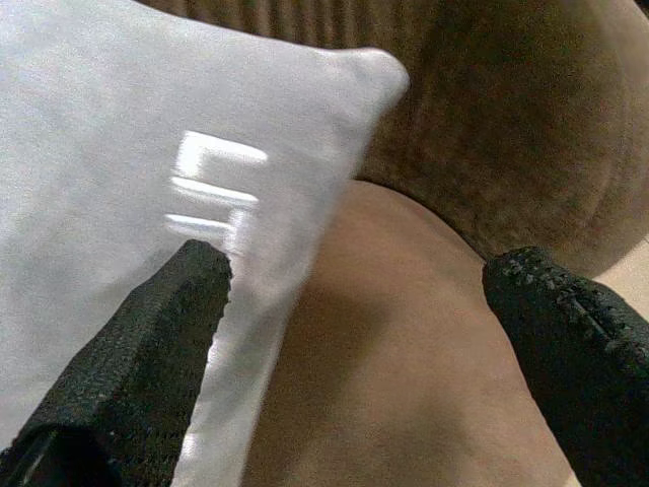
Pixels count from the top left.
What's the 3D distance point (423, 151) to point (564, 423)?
53.3 cm.
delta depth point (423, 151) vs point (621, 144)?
16.6 cm.
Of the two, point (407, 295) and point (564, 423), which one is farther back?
Point (407, 295).
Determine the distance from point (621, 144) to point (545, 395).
43.3 cm.
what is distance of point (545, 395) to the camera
8.0 cm.
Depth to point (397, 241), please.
55.6 cm.
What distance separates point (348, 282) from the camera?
49.2 cm.
